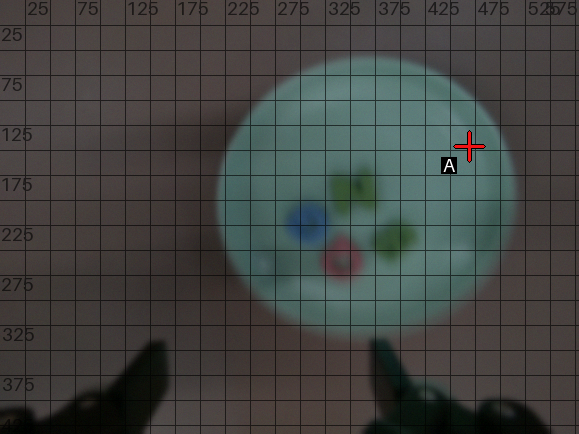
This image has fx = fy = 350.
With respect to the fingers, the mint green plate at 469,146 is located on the right.
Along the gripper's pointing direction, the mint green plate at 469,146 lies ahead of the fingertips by 3 in.
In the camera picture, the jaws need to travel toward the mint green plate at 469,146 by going up.
